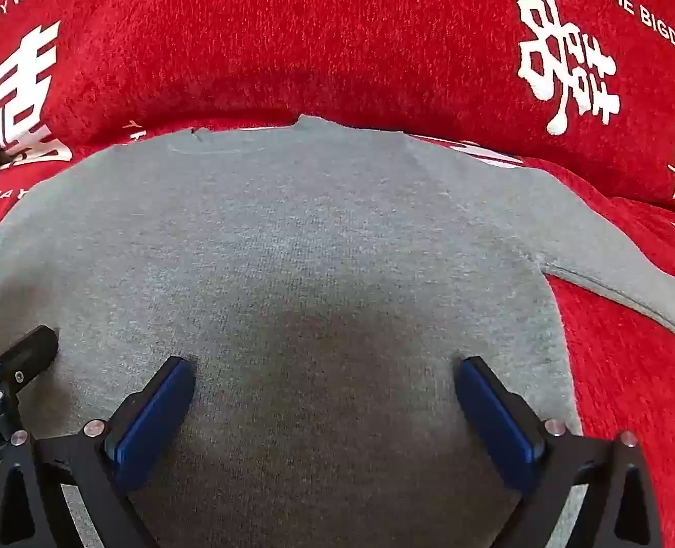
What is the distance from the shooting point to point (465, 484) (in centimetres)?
8.2

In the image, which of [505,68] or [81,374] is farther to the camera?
[505,68]

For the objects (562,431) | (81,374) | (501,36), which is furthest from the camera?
(501,36)

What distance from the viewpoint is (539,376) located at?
10.7 cm

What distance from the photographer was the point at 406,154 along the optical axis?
0.842ft

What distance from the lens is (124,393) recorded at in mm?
97

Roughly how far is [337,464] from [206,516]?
1.86 inches

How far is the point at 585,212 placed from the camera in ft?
0.71

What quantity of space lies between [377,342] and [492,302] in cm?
6.0

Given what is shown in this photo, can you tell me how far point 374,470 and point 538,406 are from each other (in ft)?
0.23

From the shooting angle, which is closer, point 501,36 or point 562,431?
point 562,431

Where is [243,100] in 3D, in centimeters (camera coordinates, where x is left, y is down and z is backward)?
(10.5, -19.7, -30.6)

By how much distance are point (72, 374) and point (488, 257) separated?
21.5 cm

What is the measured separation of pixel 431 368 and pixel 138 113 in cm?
42.9

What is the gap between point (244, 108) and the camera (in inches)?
12.45

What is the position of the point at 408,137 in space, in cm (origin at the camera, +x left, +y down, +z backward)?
(-7.2, -13.5, -28.7)

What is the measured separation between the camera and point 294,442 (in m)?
0.09

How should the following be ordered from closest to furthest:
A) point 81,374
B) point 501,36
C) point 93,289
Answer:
point 81,374 < point 93,289 < point 501,36

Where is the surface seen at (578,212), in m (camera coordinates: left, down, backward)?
(-0.214, -0.054, -0.213)

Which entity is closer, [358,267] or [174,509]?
[174,509]

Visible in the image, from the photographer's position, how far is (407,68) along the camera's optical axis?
263 millimetres

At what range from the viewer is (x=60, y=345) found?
0.348 ft

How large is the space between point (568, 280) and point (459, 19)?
273 millimetres
